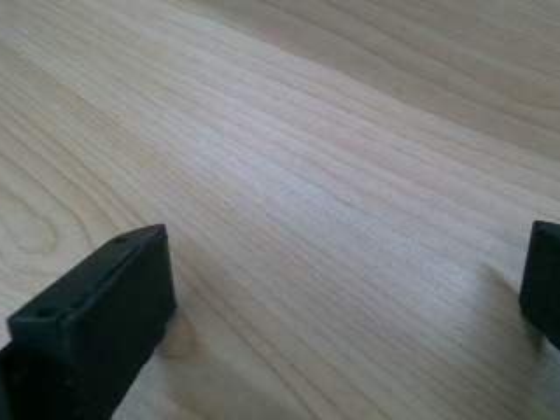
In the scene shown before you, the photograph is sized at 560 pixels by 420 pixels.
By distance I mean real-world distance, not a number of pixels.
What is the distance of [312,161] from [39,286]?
0.08 m

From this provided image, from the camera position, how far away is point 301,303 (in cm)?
9.9

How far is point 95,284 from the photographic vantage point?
2.57 inches

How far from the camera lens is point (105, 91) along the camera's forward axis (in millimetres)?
139

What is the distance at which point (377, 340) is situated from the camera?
9.3 cm

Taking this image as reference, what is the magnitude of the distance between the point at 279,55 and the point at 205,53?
0.03 m

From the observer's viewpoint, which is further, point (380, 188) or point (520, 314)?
point (380, 188)

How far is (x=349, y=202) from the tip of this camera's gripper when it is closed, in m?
0.009

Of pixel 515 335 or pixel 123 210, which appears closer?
pixel 515 335

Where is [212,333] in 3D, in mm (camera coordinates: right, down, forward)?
(-17, 31, 97)

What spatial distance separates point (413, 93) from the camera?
12.9 cm

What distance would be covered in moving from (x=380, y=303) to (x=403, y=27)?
0.11 m

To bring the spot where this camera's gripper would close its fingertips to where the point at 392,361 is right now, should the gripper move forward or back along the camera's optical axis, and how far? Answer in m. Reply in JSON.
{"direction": "back", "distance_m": 0.021}

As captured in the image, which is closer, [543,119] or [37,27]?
[543,119]

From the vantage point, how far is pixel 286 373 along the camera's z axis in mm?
91

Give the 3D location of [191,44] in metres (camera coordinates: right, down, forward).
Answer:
(-0.033, -0.063, 0.147)

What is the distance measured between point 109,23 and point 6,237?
9.1 cm

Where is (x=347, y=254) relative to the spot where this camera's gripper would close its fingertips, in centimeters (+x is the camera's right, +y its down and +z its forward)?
(0.0, 0.6, -0.7)

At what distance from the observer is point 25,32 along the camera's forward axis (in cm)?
15.6

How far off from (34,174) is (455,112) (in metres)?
0.14

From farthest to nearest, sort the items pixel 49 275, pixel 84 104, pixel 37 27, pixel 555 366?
pixel 37 27 > pixel 84 104 > pixel 49 275 > pixel 555 366

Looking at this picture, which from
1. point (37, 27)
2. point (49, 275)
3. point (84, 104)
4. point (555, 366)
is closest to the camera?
point (555, 366)

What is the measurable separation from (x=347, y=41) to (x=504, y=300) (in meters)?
0.11

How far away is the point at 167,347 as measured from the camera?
9.7 centimetres

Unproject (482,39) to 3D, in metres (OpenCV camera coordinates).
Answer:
(0.078, -0.066, 0.139)

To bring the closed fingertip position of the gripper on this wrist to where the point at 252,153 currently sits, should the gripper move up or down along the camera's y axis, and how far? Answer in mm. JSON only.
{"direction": "up", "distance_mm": 24}

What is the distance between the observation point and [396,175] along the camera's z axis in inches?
4.49
